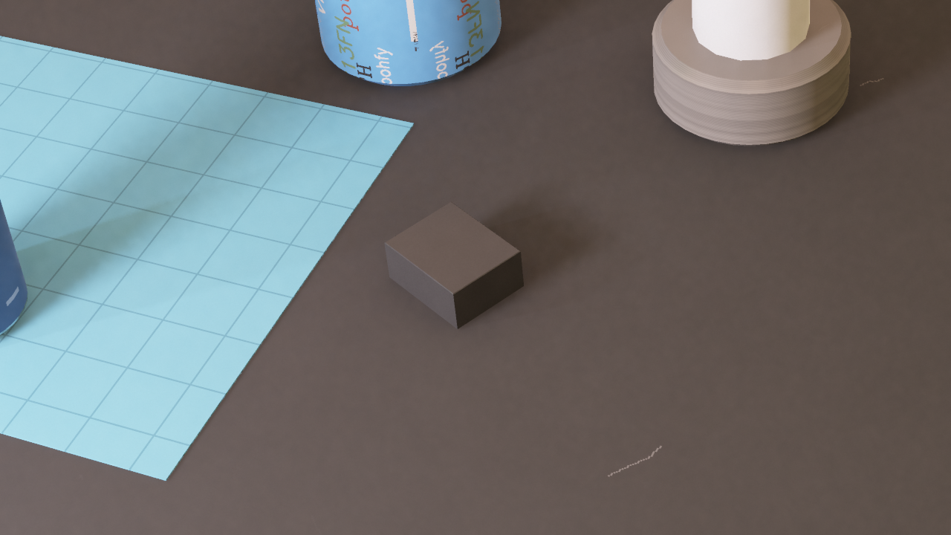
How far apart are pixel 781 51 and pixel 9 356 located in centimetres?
34.0

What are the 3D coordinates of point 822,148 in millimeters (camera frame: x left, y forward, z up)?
(-146, 914, 50)

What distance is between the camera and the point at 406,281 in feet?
2.840

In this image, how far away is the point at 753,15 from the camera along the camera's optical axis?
890 millimetres

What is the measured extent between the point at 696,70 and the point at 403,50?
0.132m

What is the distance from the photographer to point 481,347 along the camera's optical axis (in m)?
0.843

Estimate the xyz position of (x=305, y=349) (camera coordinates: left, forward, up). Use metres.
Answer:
(0.066, 0.850, -0.032)

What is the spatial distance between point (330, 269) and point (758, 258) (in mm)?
173

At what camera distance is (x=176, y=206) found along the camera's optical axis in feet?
3.017

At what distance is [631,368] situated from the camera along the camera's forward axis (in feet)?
2.714

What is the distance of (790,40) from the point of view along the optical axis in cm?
90.4

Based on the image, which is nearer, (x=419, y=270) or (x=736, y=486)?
(x=736, y=486)

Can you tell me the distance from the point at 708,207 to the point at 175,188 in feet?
0.745

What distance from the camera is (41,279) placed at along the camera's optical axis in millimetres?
893

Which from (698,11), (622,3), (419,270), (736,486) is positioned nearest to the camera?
(736,486)

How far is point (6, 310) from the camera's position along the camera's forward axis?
86.1 cm

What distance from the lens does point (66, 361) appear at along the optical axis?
855mm

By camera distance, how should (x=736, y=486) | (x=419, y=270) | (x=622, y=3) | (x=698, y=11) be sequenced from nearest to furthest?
1. (x=736, y=486)
2. (x=419, y=270)
3. (x=698, y=11)
4. (x=622, y=3)

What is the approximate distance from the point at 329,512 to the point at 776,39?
279 mm

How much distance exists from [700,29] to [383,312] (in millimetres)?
183

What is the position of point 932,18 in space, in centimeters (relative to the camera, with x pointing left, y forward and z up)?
(-20.5, 97.4, 11.1)

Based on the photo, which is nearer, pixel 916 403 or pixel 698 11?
pixel 916 403
